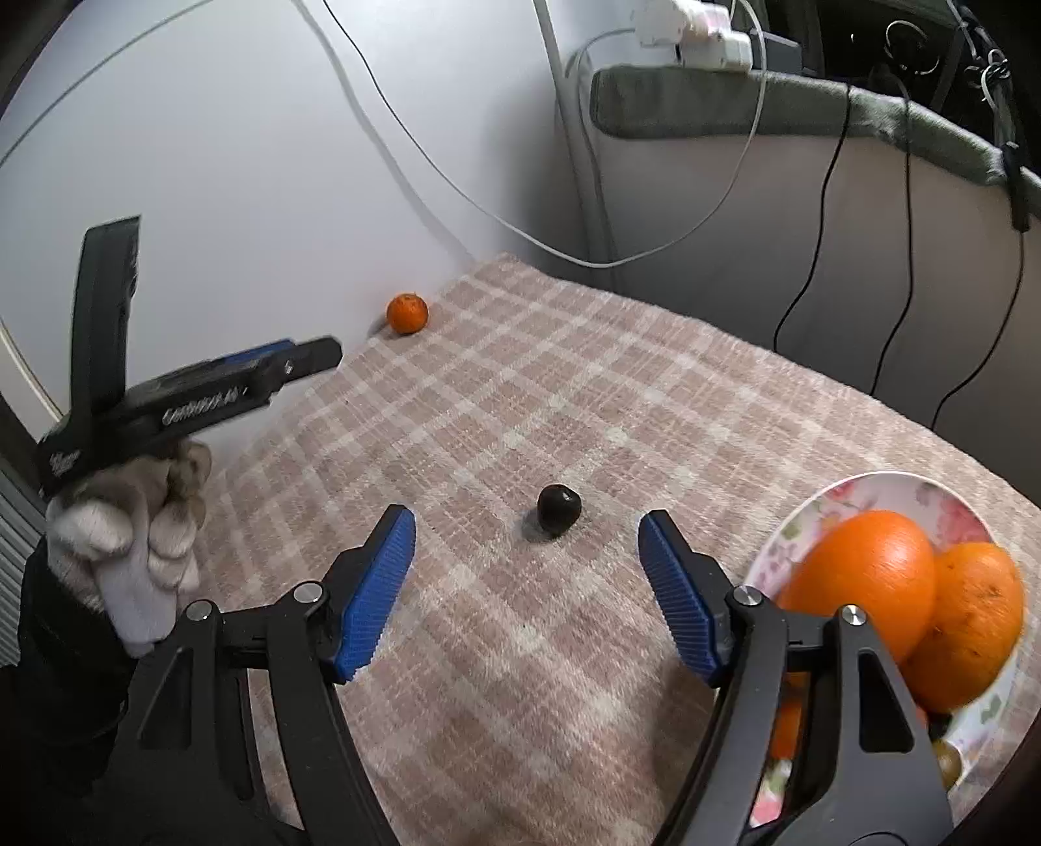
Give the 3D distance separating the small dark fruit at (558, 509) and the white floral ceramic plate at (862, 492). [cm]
15.1
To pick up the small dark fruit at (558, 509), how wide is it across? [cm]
2.3
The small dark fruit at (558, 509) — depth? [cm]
18.9
